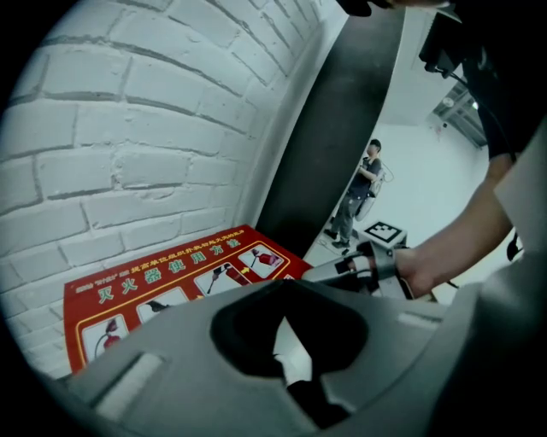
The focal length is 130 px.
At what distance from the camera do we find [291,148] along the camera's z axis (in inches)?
13.14

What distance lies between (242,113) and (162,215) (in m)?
0.26

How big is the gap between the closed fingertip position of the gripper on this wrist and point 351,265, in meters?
0.12

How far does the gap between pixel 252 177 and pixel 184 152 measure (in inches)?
7.87

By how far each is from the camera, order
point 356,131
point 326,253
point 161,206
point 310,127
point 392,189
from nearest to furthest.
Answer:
point 161,206
point 356,131
point 310,127
point 326,253
point 392,189

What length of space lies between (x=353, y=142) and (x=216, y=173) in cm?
32.6

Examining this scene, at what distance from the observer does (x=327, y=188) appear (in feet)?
1.02

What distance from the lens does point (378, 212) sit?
90.92 inches

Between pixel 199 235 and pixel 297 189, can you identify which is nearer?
pixel 199 235

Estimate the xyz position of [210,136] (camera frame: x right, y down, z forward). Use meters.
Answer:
(-0.119, -0.150, 0.199)

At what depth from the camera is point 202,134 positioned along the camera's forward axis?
0.18 m

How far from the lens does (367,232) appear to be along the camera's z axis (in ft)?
0.62

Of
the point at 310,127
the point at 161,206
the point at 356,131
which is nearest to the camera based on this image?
the point at 161,206

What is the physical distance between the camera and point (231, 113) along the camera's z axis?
0.20m

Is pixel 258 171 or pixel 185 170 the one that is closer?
pixel 185 170

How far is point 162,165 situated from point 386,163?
3608 mm

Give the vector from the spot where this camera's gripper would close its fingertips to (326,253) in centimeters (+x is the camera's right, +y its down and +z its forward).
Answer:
(75.4, 49.5, 173.5)

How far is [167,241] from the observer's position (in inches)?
8.96

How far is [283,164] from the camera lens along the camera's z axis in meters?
0.36

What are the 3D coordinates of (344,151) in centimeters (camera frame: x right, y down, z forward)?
(16.6, -16.2, 27.3)

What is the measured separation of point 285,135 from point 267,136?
0.05 m

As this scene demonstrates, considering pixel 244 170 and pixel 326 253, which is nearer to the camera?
pixel 244 170

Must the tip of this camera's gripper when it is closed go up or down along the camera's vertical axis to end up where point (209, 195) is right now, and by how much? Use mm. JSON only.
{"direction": "up", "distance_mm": 103}

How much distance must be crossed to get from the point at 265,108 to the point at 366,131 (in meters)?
0.25

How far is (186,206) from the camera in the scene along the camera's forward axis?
23.4 centimetres

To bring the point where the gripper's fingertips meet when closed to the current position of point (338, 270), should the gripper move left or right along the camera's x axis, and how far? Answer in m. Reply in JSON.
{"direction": "right", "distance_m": 0.083}

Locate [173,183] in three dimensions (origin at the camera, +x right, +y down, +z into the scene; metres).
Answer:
(-0.180, -0.060, 0.190)
